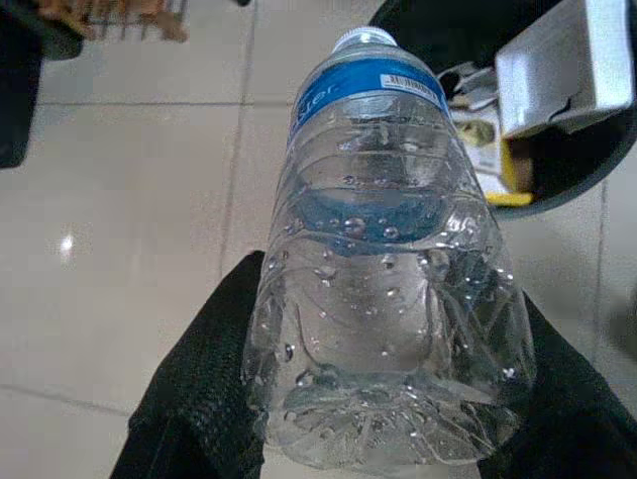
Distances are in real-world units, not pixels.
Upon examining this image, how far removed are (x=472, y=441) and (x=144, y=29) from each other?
87.9 cm

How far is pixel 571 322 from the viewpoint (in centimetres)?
57.3

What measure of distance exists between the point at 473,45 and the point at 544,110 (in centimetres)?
13.1

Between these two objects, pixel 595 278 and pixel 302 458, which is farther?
pixel 595 278

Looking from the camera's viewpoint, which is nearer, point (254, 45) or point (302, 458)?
point (302, 458)

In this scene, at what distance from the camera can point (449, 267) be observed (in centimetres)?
7.4

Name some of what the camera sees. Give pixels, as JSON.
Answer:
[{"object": "clear plastic water bottle", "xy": [385, 289]}]

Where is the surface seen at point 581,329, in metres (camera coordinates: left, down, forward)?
(-0.369, 0.127, 0.569)

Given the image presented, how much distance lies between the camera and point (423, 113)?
112 mm

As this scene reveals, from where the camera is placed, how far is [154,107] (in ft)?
2.459

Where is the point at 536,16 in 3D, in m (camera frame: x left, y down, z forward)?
(-0.229, -0.234, 0.424)

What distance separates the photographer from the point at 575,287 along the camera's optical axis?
57.4 cm

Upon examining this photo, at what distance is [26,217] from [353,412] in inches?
37.39

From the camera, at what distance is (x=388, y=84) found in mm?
117

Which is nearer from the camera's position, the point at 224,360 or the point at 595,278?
the point at 224,360

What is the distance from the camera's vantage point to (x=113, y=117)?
30.53 inches

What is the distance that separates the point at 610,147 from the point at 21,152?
962mm

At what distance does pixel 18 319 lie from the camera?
2.627 feet
